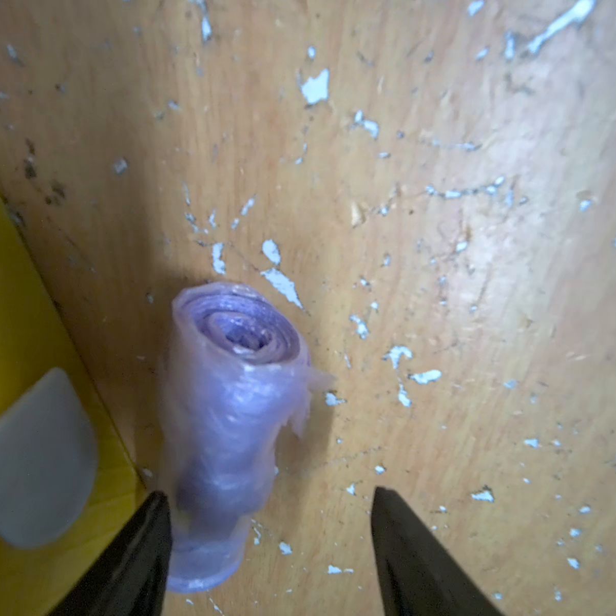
- Work out how far the loose lavender roll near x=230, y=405 is from the camera's viewpoint.
- Roughly 3.1 inches from the viewpoint.
- Distance and direction, both horizontal and vertical, from the gripper's aim to the loose lavender roll?
- Adjust 0.3 inches left and 1.4 inches up.
